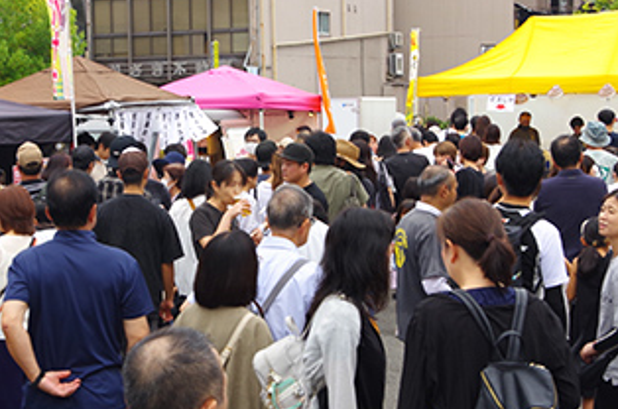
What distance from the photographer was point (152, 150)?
1639cm

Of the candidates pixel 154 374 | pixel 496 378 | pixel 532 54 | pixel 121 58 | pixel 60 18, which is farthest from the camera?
pixel 121 58

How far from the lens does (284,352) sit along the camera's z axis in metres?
3.92

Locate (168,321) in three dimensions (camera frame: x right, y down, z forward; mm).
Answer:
(-980, 816, 7577)

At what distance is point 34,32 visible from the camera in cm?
3428

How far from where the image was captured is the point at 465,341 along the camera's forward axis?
3.35 metres

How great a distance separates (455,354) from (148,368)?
1284 millimetres

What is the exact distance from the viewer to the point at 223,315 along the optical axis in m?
4.22

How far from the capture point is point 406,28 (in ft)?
166

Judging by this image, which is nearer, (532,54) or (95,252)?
(95,252)

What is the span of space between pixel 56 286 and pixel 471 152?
553cm

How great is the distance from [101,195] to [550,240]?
4.02m

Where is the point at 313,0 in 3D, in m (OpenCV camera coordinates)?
(0.19, -7.91, 42.21)

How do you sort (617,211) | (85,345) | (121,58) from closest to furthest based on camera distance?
(85,345) < (617,211) < (121,58)

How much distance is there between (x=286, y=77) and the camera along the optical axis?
131 ft

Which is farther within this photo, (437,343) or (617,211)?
(617,211)

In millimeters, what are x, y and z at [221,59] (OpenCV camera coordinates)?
(-3231, -5339, 40153)

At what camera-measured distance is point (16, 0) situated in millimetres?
34106

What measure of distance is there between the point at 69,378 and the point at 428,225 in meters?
2.54

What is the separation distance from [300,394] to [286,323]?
0.79 meters

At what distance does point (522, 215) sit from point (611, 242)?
0.48 metres

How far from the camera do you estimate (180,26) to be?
40.6 meters

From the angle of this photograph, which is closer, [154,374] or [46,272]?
[154,374]
